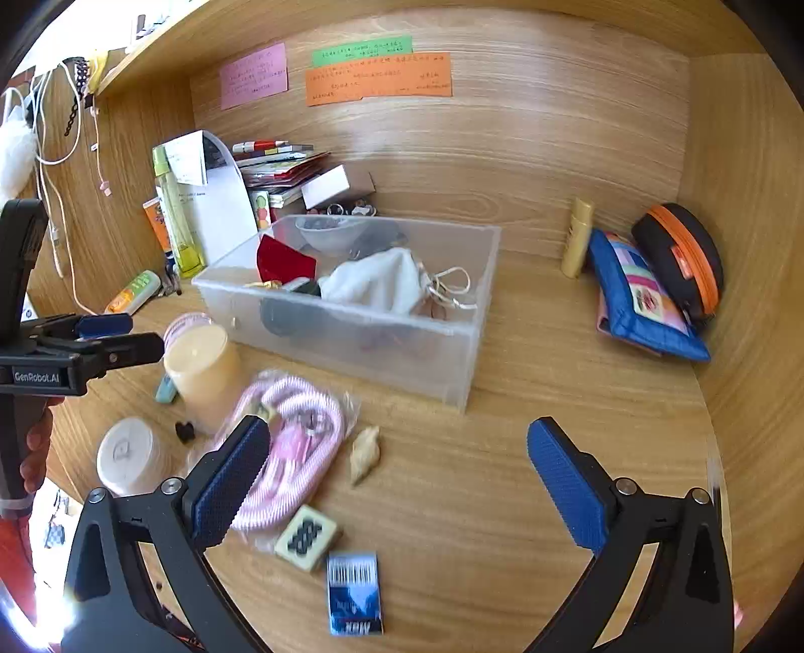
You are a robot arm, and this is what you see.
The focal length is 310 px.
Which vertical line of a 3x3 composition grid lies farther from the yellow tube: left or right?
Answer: left
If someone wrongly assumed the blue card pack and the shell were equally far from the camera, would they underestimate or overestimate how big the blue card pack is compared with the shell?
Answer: overestimate
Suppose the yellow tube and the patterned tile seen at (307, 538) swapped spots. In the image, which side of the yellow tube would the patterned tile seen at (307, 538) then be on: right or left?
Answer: right
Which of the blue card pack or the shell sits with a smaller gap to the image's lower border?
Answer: the blue card pack
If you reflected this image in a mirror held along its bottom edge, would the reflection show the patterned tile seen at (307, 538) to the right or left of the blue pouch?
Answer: left
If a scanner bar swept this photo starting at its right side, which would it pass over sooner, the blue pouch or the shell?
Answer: the blue pouch
